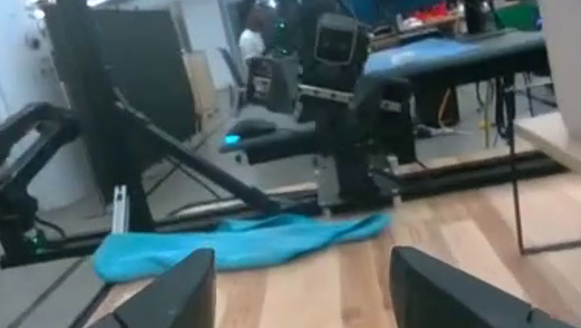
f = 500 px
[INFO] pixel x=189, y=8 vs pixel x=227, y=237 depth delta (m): 4.47
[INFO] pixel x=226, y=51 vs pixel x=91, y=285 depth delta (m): 4.60
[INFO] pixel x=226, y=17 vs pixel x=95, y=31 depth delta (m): 4.47
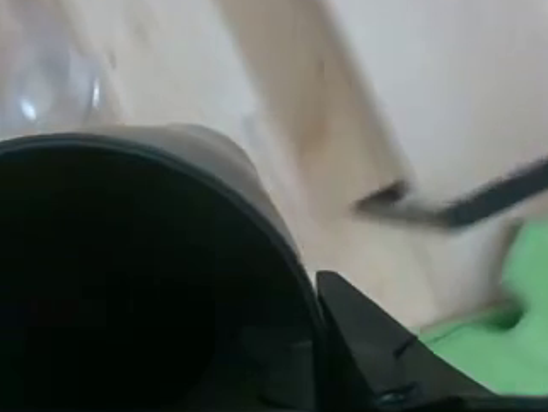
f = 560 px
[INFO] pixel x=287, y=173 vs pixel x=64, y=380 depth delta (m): 0.25
